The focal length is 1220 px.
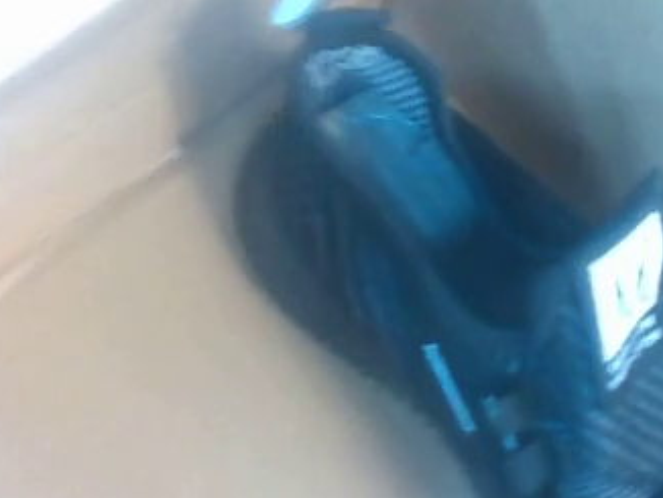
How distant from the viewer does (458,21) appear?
0.381 meters

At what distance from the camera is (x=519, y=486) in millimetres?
311

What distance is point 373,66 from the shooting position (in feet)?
1.008

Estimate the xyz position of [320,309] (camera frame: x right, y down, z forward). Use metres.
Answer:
(-0.003, 0.019, 0.374)

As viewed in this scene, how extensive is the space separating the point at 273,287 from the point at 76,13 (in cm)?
12.4

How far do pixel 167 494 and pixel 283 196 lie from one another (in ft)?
0.320

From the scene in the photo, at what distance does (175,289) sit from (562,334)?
0.147m

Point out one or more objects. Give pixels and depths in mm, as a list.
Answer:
- shoe [539,381]: 301 mm

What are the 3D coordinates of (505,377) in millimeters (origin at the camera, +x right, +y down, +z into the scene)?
(44, 33, 309)

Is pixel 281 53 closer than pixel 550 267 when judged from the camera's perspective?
No

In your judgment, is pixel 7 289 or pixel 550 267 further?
pixel 7 289

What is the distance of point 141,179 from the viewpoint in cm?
40.0

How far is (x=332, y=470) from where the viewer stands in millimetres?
372

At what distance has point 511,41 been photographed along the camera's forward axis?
0.364 meters

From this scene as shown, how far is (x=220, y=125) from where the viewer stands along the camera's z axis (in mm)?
407

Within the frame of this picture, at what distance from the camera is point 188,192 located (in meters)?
0.401
